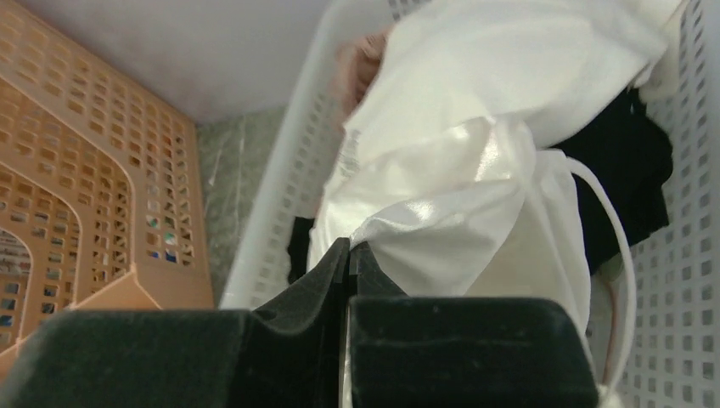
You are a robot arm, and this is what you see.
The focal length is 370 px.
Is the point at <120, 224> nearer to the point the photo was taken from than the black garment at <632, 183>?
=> No
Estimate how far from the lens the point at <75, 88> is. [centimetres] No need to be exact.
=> 36 cm
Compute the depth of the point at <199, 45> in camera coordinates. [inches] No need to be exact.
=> 15 in
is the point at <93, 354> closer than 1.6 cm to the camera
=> No
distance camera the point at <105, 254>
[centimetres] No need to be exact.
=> 40 cm
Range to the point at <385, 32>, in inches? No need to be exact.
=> 11 in
